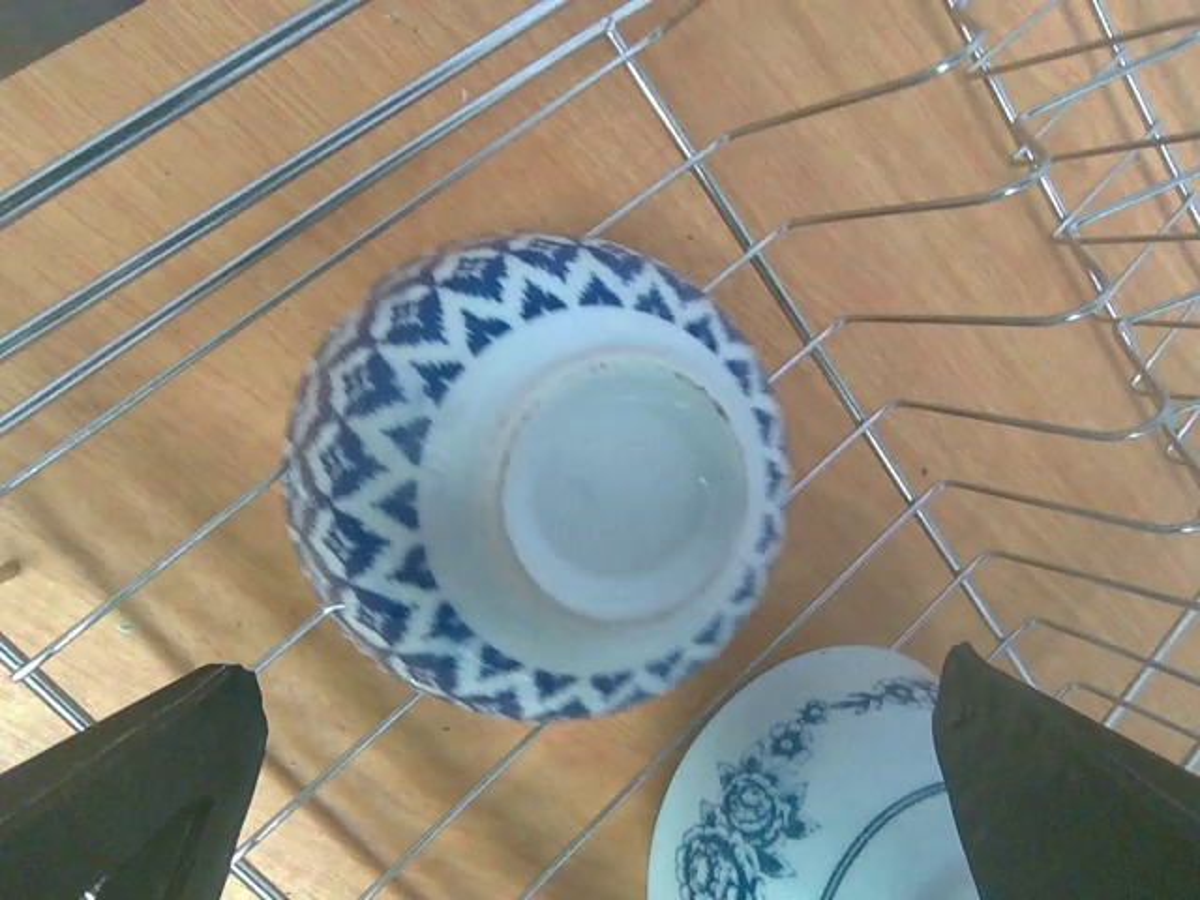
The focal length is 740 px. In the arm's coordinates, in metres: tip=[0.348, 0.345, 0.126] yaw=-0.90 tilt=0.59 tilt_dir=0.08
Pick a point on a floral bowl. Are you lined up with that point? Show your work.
Floral bowl: pixel (535, 482)
Going straight down, the gripper lands at: (525, 639)
Gap right in the image ~ 0.000 m
Gap up in the image ~ 0.028 m
Image right, in the arm's axes = (cos(yaw), sin(yaw)) = (cos(-0.90), sin(-0.90)) = (0.622, -0.783)
Image up, in the arm's axes = (-sin(yaw), cos(yaw)) = (0.783, 0.622)
Move = gap right * image right + gap up * image up = 0.000 * (0.622, -0.783) + 0.028 * (0.783, 0.622) = (0.022, 0.017) m
Target = tip + move = (0.348, 0.345) + (0.022, 0.017) = (0.370, 0.362) m
Length of the move = sqrt(0.022**2 + 0.017**2) = 0.028 m
Lined up (within 0.02 m)? 0.028 >= 0.02, so no
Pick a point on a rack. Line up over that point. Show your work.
Rack: pixel (1069, 79)
Going straight down, the gripper lands at: (525, 639)
Gap right in the image ~ 0.230 m
Gap up in the image ~ 0.179 m
Image right, in the arm's axes = (cos(yaw), sin(yaw)) = (cos(-0.90), sin(-0.90)) = (0.622, -0.783)
Image up, in the arm's axes = (-sin(yaw), cos(yaw)) = (0.783, 0.622)
Move = gap right * image right + gap up * image up = 0.230 * (0.622, -0.783) + 0.179 * (0.783, 0.622) = (0.283, -0.069) m
Target = tip + move = (0.348, 0.345) + (0.283, -0.069) = (0.631, 0.276) m
Length of the move = sqrt(0.283**2 + (-0.069)**2) = 0.291 m
Already lined up (within 0.02 m)? 0.291 >= 0.02, so no
